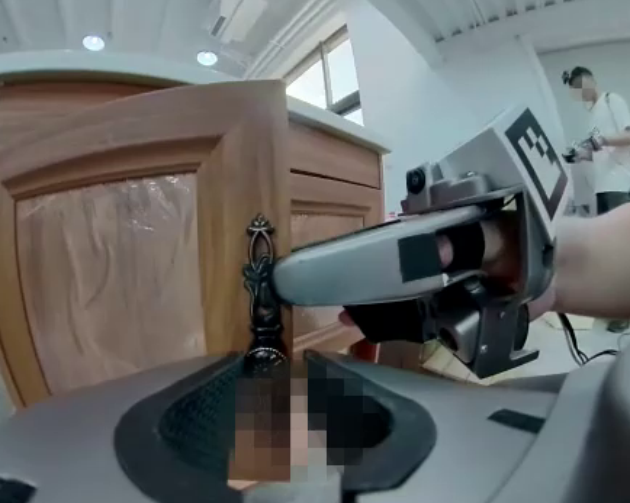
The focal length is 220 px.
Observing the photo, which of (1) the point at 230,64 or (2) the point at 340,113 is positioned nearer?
(2) the point at 340,113

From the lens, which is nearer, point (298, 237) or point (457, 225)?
point (457, 225)

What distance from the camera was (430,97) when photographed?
93.50 inches

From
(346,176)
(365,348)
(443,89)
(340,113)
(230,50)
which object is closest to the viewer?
(346,176)

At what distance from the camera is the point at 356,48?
2.97 meters

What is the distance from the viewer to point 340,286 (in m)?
0.10

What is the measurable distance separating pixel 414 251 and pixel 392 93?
3.62 m

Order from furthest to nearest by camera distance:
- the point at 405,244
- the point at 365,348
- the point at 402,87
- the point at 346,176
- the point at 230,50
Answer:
the point at 230,50 → the point at 402,87 → the point at 365,348 → the point at 346,176 → the point at 405,244

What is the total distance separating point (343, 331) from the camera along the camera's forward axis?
0.38m

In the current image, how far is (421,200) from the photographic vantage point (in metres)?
0.15

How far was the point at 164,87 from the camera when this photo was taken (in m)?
0.16

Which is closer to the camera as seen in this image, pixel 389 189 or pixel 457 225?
pixel 457 225

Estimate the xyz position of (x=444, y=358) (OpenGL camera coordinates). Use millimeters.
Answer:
(540, -431, -817)

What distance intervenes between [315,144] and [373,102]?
3.51m

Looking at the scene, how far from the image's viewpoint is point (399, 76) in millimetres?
2582

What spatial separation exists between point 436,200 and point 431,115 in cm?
316.0

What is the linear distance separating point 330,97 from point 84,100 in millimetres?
4856

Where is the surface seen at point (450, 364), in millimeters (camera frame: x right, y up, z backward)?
(541, -435, -771)

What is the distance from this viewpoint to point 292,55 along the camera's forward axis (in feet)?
14.01

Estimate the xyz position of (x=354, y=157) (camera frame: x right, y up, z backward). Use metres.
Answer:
(0.073, 0.163, -0.370)

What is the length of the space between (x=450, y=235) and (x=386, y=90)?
3693 millimetres

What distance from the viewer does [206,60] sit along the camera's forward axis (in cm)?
414.6

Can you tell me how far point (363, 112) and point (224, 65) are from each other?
4.88 m
